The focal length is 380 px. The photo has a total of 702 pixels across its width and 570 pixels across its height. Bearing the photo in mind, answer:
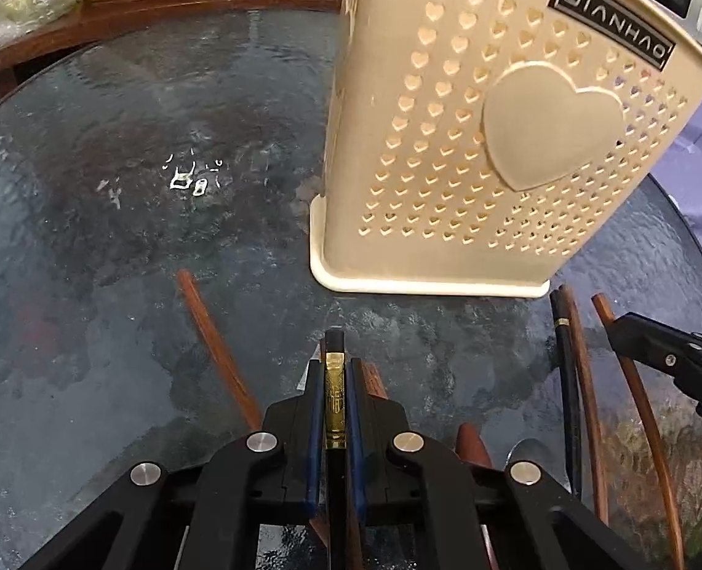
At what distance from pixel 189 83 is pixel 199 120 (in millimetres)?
69

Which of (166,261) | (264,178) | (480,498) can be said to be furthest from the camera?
(264,178)

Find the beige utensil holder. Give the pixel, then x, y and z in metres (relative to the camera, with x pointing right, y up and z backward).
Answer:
(491,129), at (0.044, 0.047, -0.103)

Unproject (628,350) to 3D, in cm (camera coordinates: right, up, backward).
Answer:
(13.2, -3.2, -14.2)

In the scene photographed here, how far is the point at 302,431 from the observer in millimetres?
84

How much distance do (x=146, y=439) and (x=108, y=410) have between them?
0.021m

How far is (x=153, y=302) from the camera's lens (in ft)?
0.501

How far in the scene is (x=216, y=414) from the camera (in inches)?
5.21

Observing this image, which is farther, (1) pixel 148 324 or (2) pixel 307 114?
(2) pixel 307 114

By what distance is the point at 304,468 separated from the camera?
0.073 m

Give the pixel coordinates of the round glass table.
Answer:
(60, 227)

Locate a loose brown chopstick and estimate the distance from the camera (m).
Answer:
[214, 344], 0.148 m

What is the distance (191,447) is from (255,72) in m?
0.304

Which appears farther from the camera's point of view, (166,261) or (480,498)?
(166,261)

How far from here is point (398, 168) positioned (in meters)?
0.117

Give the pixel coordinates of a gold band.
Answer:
(335, 399)

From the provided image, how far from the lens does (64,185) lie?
7.10 inches

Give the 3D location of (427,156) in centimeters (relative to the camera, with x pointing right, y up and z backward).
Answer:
(2.5, 4.1, -11.4)

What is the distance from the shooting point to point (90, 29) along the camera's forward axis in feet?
1.215

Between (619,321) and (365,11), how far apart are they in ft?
0.558

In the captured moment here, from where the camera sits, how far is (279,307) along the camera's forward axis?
0.540 feet
